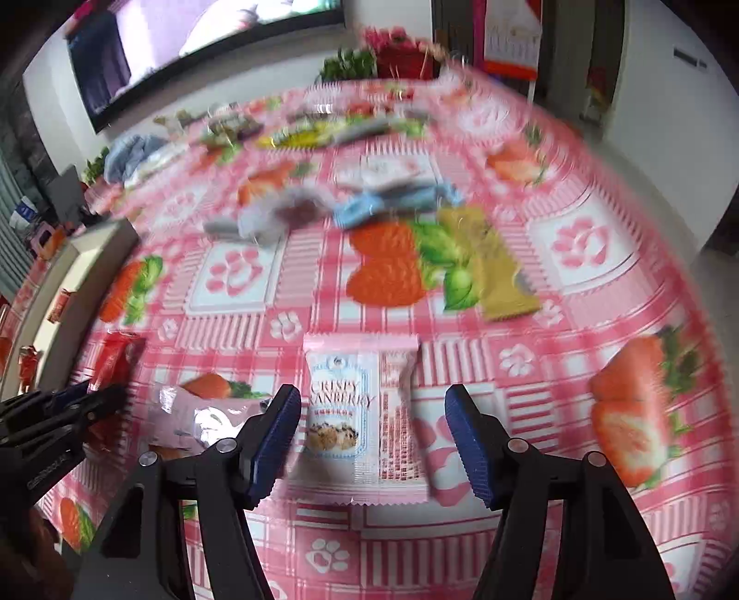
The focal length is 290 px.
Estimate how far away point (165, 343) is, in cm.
16.1
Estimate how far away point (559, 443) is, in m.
0.109
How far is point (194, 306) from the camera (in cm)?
17.5
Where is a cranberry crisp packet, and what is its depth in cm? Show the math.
Pixel: (360, 411)
Edge pixels: (305, 419), (414, 419)
Size in the image = 414 − 305 = 109 px
Physical size ≈ 4.6 cm
Depth = focal length × physical size / size in the image = 290 × 4.6 / 109 = 12.2 cm
